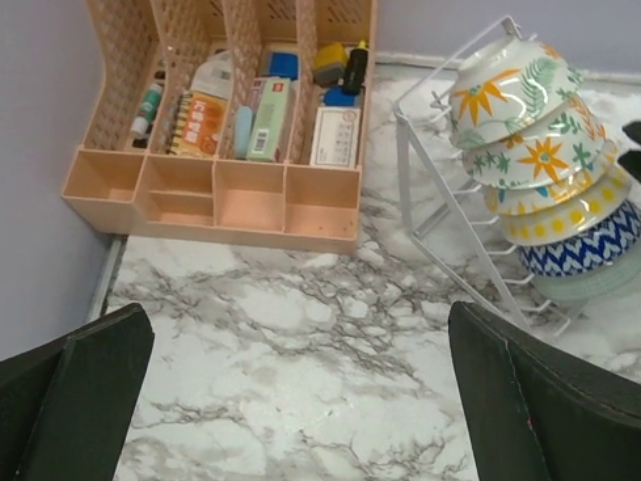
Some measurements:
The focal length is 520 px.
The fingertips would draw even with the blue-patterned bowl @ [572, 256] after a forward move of 20 centimetres.
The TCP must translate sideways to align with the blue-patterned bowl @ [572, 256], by 23 centimetres right.
